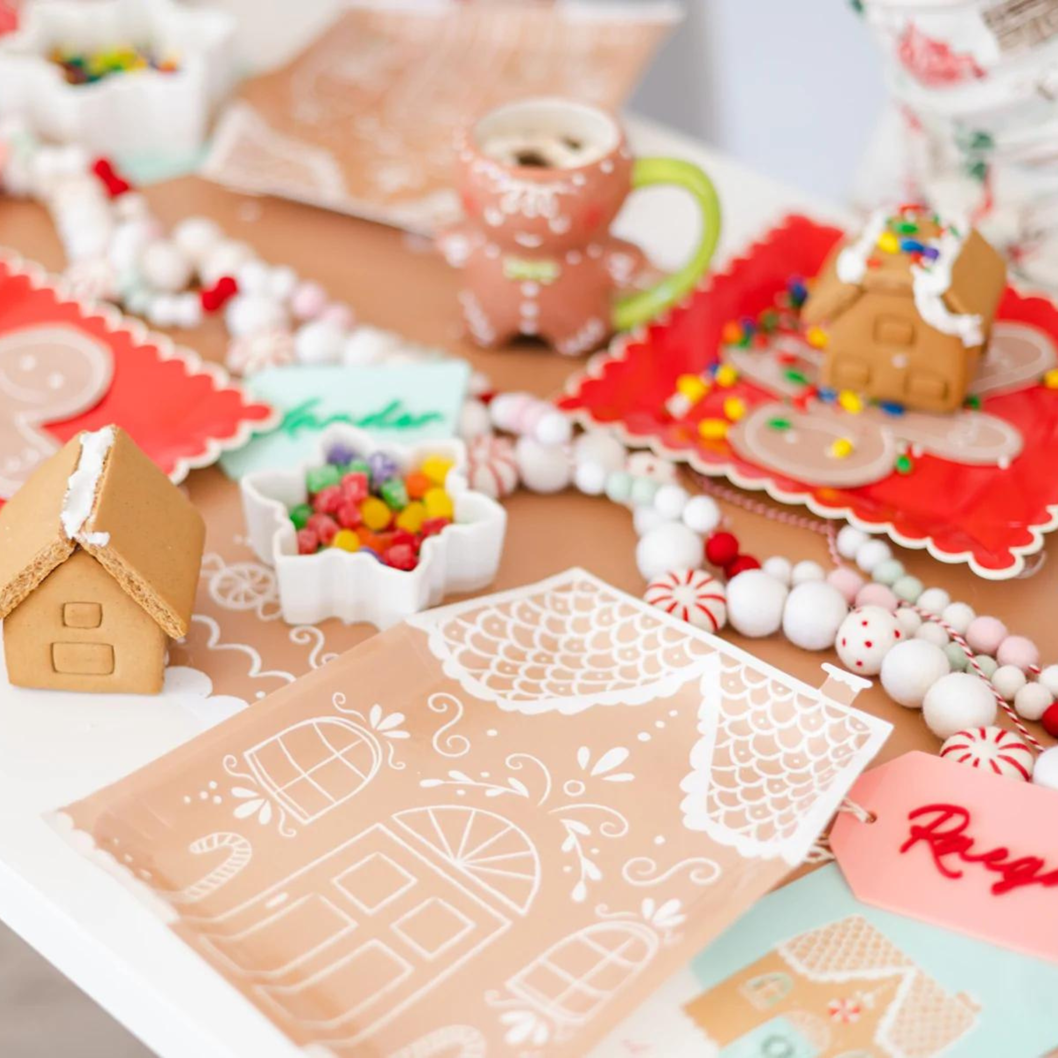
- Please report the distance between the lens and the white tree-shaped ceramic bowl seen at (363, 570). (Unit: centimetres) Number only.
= 79.0
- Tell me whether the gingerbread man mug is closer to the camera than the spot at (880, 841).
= no
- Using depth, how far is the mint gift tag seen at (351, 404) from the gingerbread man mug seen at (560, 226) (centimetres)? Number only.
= 12.0
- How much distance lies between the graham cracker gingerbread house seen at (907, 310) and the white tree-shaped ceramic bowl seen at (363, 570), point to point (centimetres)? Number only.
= 26.1
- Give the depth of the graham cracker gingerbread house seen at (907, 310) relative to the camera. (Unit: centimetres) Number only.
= 87.1
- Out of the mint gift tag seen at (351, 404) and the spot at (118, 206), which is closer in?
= mint gift tag seen at (351, 404)
